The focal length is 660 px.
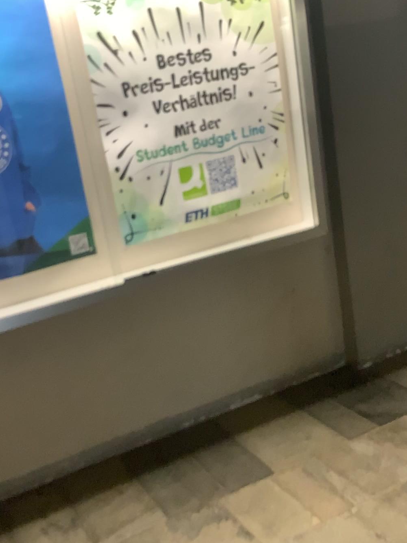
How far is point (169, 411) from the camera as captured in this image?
9.72 ft

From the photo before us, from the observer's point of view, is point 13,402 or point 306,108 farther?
point 306,108

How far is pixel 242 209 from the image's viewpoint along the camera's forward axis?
290 cm

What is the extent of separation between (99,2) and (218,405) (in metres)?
1.81

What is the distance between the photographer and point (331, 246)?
3187mm

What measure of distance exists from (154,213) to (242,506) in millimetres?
1181

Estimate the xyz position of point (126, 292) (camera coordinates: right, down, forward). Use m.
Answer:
(-0.32, 0.09, 2.73)

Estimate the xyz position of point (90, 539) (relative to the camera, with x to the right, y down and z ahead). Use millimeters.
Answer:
(-402, 949, 2328)

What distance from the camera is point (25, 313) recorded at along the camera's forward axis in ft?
7.97

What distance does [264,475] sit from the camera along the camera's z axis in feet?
8.37

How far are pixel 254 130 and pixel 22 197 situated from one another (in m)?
1.04

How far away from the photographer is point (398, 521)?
2190mm

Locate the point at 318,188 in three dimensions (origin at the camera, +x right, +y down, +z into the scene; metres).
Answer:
(0.53, -0.38, 3.03)

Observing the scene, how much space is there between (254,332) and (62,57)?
4.87 feet

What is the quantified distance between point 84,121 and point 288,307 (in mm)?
1316

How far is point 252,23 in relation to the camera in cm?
274

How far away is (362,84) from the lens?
9.94 ft

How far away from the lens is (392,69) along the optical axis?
311 centimetres

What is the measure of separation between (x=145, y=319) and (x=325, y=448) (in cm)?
90
